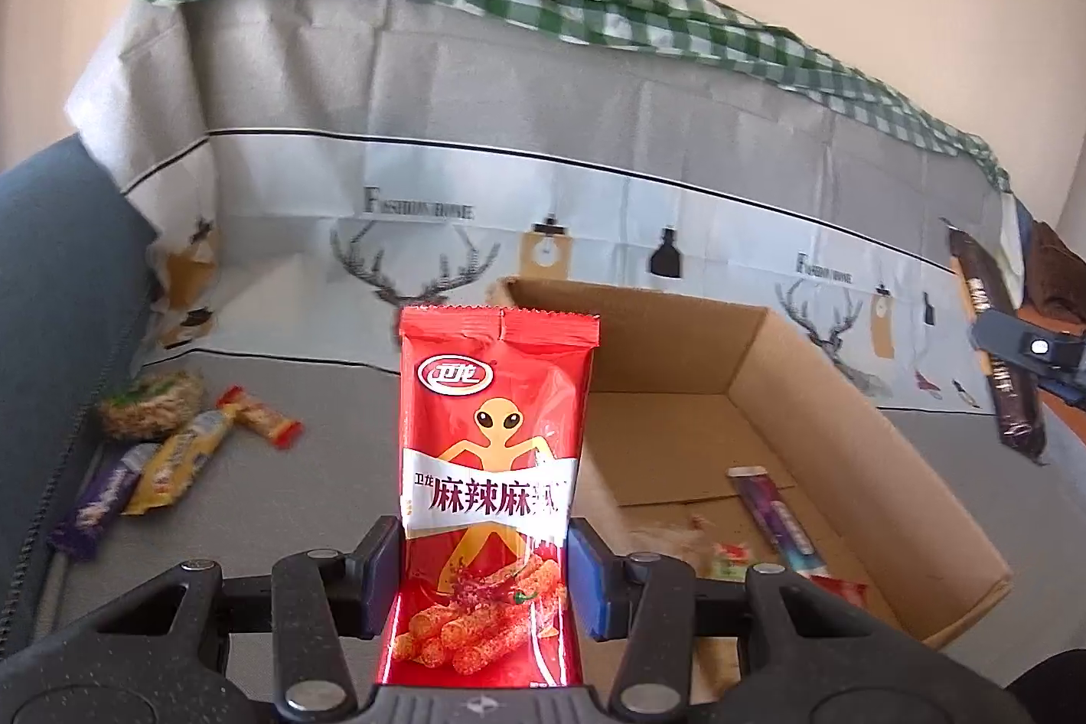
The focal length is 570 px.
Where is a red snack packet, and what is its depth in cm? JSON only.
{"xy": [493, 383], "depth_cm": 14.3}
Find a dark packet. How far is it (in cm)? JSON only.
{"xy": [80, 532], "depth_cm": 27.7}
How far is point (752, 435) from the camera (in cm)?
50.4
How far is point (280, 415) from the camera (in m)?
0.421
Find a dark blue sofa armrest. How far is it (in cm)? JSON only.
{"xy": [21, 294], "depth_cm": 25.9}
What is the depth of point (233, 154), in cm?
51.4
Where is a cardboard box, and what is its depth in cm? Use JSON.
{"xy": [701, 387], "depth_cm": 54.0}
